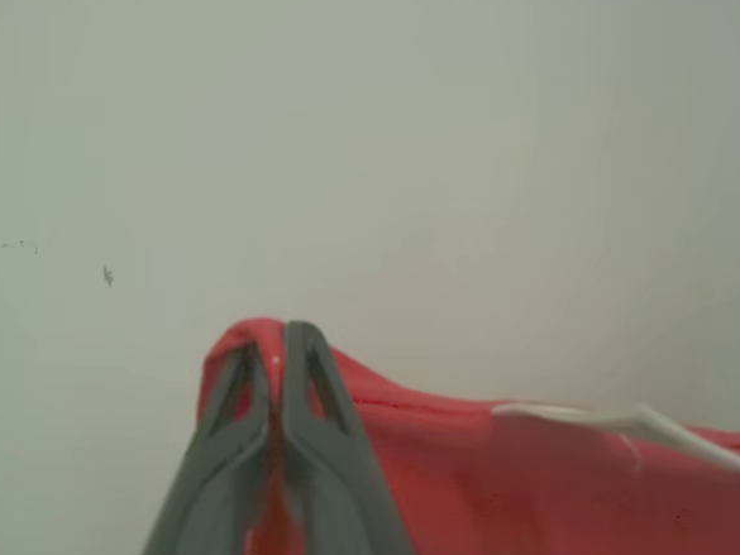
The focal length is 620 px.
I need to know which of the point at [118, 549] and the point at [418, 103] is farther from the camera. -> The point at [418, 103]
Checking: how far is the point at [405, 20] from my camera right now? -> Approximately 32.5 centimeters
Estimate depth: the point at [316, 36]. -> Approximately 30.1 centimeters
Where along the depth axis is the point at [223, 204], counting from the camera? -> Approximately 29.1 centimeters
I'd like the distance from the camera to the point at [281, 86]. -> Approximately 29.6 centimeters
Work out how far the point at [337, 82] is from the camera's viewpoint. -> Approximately 31.1 centimeters
